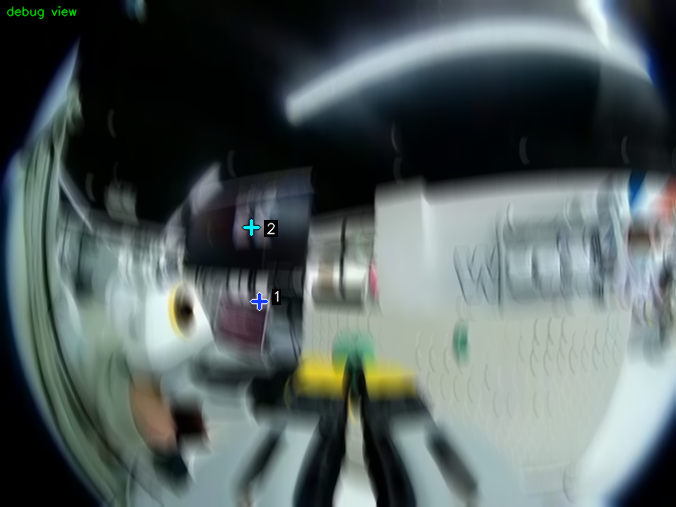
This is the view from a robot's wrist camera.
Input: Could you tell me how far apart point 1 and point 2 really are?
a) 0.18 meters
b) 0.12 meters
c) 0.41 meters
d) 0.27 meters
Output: d
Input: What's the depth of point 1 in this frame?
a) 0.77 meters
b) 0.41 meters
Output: a
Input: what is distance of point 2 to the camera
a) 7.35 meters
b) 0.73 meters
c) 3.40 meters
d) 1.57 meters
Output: b
